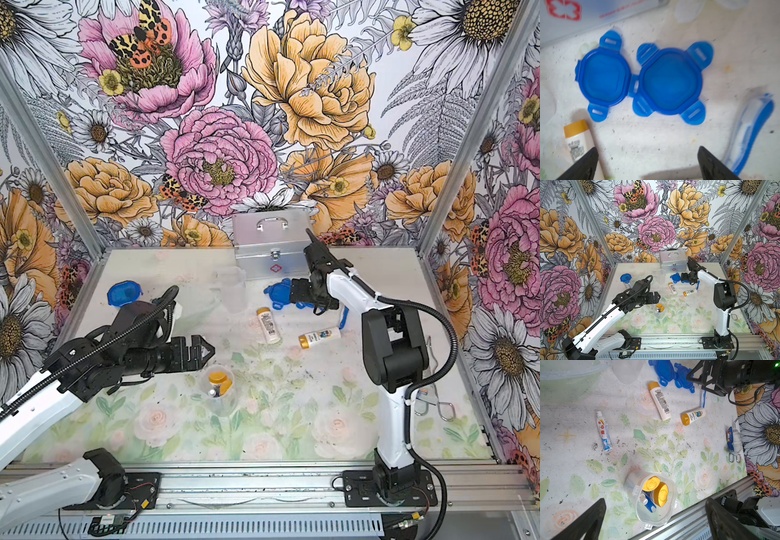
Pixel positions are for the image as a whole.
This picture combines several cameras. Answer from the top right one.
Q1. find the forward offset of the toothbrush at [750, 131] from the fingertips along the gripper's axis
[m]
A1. About 0.030 metres

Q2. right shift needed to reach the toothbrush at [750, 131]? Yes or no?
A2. Yes

